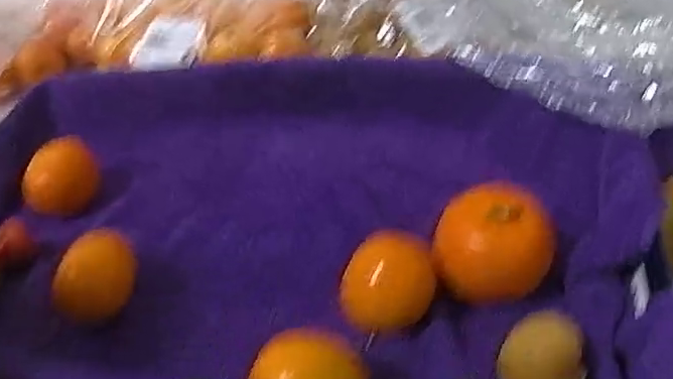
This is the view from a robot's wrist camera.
Camera's view: is leftward or rightward the way to push the smaller orange at (62,174) so it ends up touching the large orange at (494,247)?
Answer: rightward
If the oval orange fruit at (387,283) and the large orange at (494,247) traded places, would the large orange at (494,247) then be on the left or right of the oval orange fruit at (387,283) in the photo?
Answer: left
To list the smaller orange at (62,174) after the oval orange fruit at (387,283) when naming things across the image from one edge to the other, which edge, left or right, do you begin at?
Answer: right
